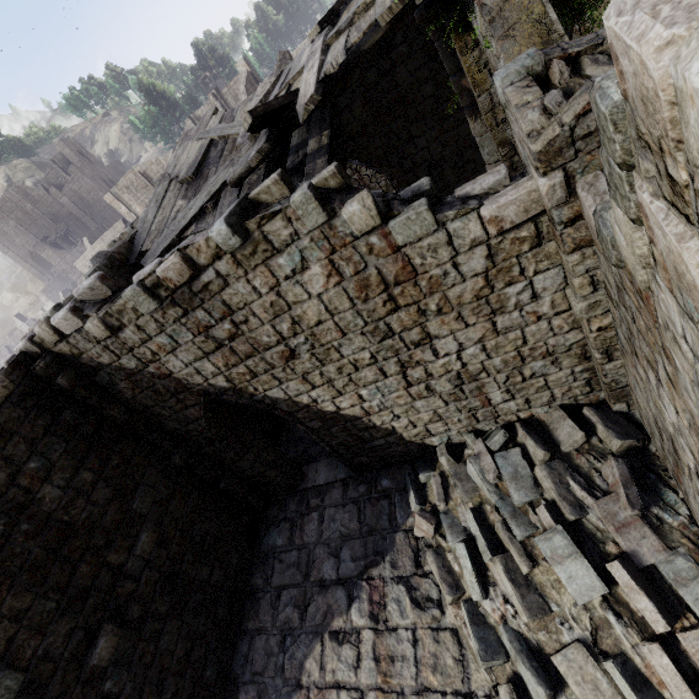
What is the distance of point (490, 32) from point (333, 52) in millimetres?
2819

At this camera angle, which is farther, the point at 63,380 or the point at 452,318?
the point at 63,380

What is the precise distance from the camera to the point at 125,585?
292 inches

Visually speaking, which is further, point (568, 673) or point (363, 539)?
point (363, 539)

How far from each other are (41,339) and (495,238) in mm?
7927

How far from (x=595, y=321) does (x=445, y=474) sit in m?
4.27

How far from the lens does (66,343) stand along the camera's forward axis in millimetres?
7108

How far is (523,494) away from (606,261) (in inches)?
152

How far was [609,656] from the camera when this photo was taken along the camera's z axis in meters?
5.14

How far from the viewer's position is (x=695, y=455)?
146 inches

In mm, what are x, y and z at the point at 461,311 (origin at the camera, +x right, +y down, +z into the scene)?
(1623, -554, 5785)

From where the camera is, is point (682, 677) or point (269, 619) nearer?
point (682, 677)

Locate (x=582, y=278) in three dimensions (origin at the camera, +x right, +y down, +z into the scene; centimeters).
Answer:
(281, -86, 483)

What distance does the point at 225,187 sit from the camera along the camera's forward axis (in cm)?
982

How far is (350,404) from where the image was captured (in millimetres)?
7678

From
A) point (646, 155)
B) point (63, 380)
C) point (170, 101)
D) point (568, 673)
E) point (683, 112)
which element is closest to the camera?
point (683, 112)

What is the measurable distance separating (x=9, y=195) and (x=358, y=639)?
83204 mm

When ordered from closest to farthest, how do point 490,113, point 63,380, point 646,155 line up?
point 646,155, point 63,380, point 490,113

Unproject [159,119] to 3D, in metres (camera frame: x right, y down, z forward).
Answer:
(-36.31, -43.67, 74.23)

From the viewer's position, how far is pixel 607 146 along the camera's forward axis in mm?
2109

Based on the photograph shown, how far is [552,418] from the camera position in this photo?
7.07m

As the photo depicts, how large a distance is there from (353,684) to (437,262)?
24.2ft

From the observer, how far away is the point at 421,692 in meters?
6.29
